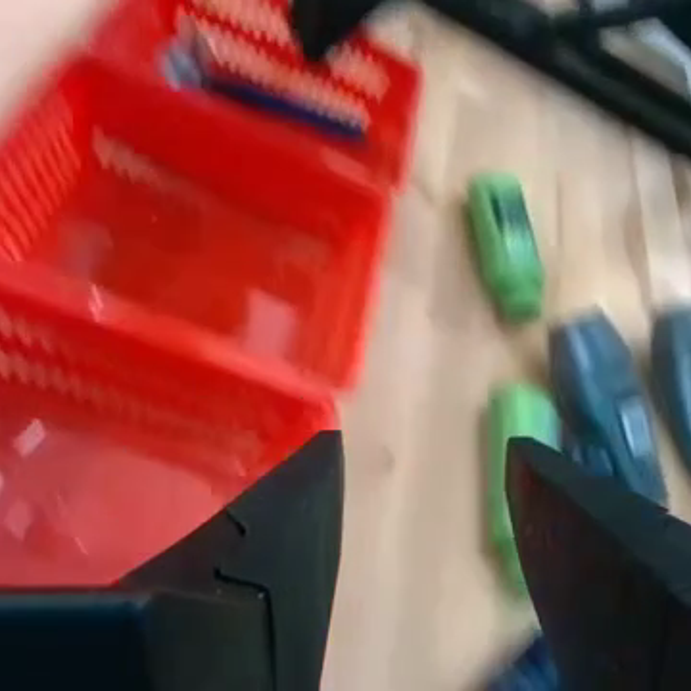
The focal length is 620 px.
- the green bottle at (x=507, y=252) left or right of hand: Right.
- remaining stroke from the fingertips to the green bottle at (x=507, y=252): 270 mm.
